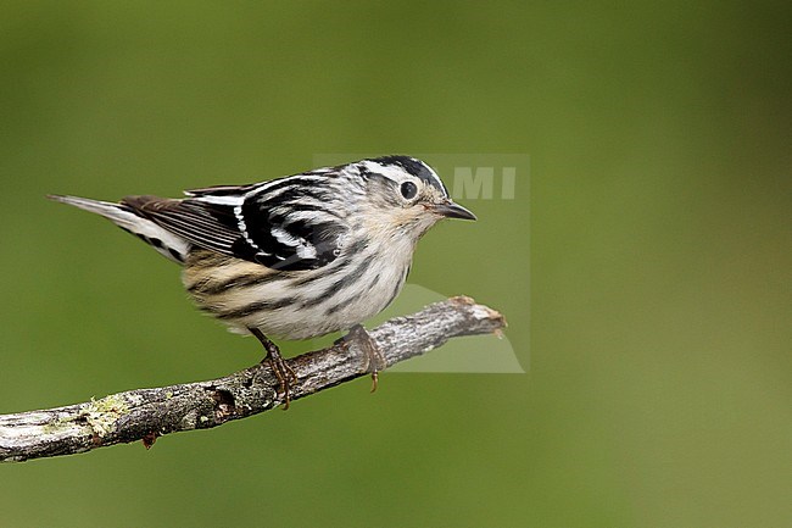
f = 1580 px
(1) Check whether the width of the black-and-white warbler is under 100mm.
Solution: Yep
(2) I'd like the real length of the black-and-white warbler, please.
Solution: Around 115mm, longest side.
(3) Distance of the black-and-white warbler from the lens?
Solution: The black-and-white warbler sits about 429mm away.
